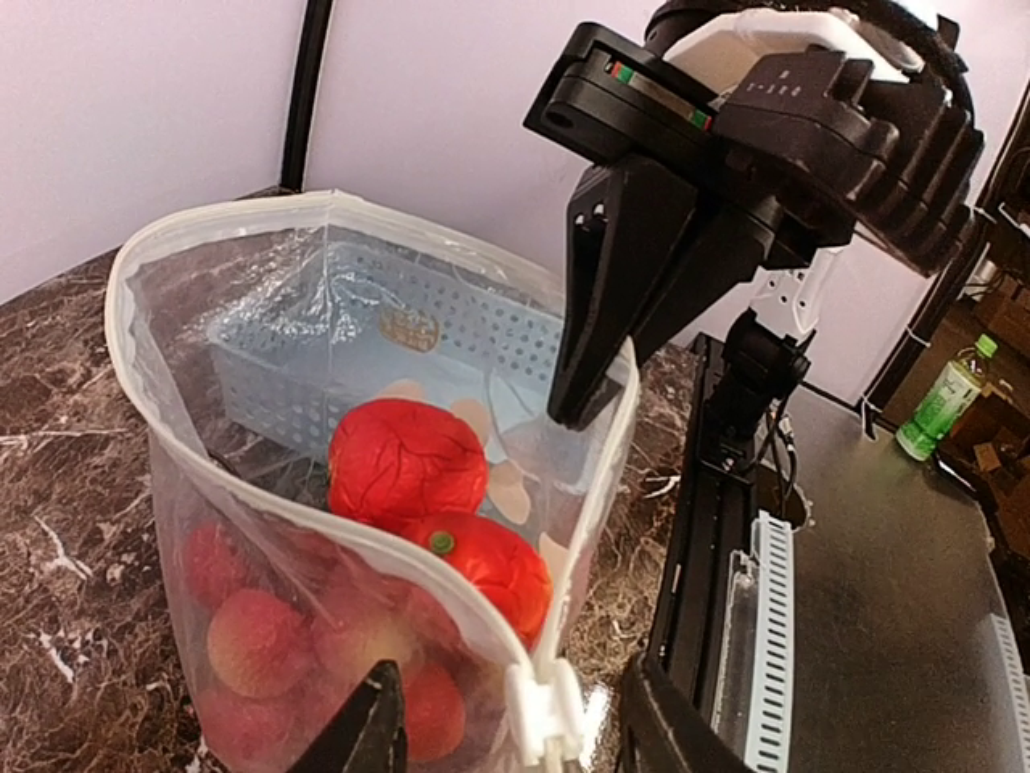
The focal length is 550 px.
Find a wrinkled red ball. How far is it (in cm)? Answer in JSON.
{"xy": [406, 459], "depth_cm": 20.6}
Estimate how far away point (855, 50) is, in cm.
6.1
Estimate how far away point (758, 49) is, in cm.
9.0
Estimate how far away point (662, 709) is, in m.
0.07
